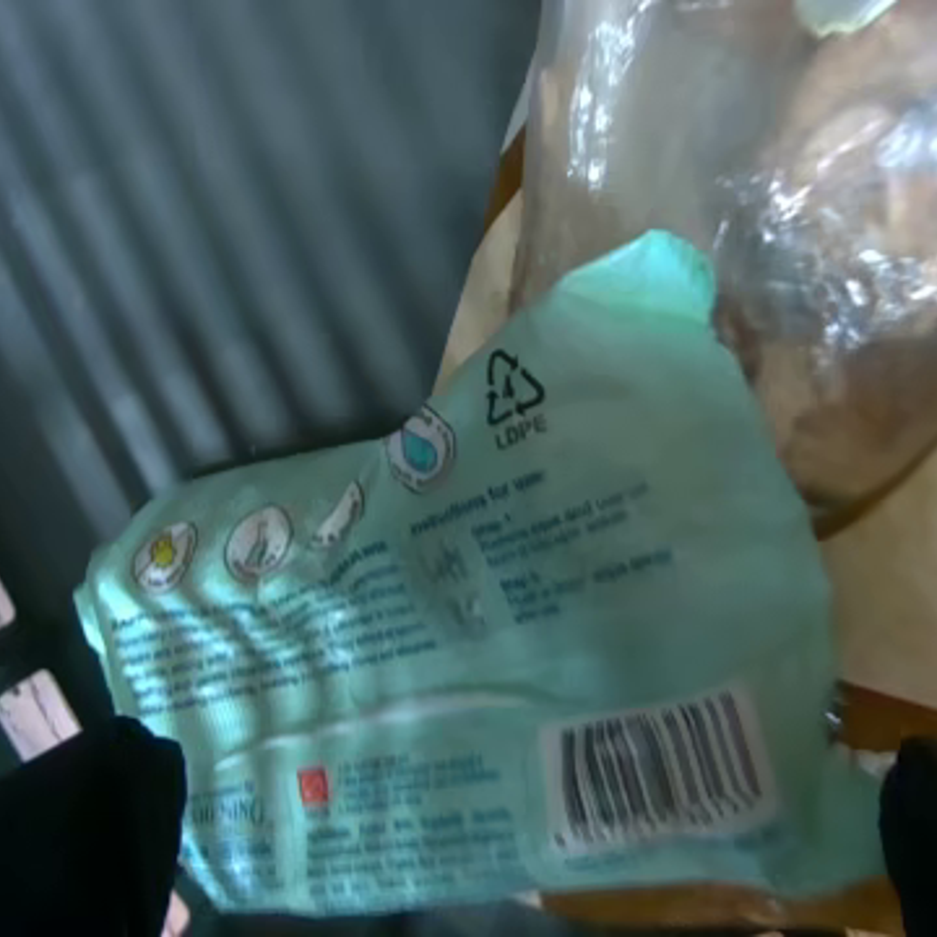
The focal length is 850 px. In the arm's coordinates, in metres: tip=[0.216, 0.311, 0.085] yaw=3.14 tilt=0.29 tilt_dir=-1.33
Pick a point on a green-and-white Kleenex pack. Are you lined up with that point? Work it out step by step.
Green-and-white Kleenex pack: at (464, 636)
Spot straight below the gripper: (528, 720)
Error right in the image ~ -0.009 m
Error up in the image ~ 0.008 m
Image right, in the arm's axes = (cos(yaw), sin(yaw)) = (cos(3.14), sin(3.14)) = (-1.000, 0.002)
Image up, in the arm's axes = (-sin(yaw), cos(yaw)) = (-0.002, -1.000)
Move = error right * image right + error up * image up = -0.009 * (-1.000, 0.002) + 0.008 * (-0.002, -1.000) = (0.009, -0.008) m
Goal = tip + move = (0.216, 0.311) + (0.009, -0.008) = (0.225, 0.303) m
Length of the move = sqrt(0.009**2 + (-0.008)**2) = 0.012 m
Lined up (within 0.02 m)? 0.012 < 0.02, so yes
